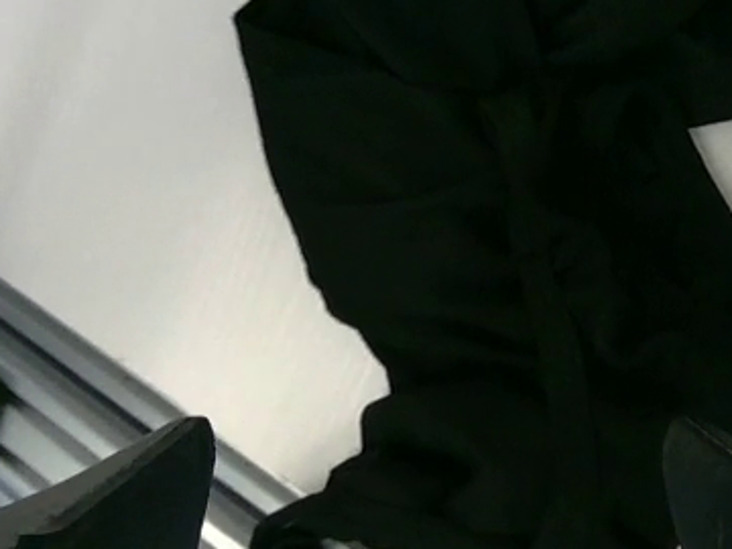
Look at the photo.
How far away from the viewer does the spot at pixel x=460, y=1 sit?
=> About 25.5 centimeters.
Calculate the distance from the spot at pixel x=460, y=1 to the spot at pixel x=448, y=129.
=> Around 3.9 centimeters.
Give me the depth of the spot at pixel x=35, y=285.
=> That's 41.3 centimeters.
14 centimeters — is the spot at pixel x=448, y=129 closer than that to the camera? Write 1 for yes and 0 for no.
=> 0
